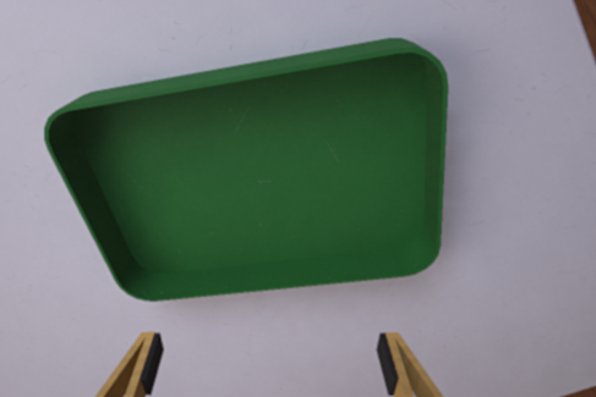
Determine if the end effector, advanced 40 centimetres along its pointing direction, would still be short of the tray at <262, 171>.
No

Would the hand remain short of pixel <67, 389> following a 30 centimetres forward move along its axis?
No

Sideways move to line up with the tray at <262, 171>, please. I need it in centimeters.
0.7 centimetres to the left

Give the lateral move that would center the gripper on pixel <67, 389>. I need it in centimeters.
23.8 centimetres to the left

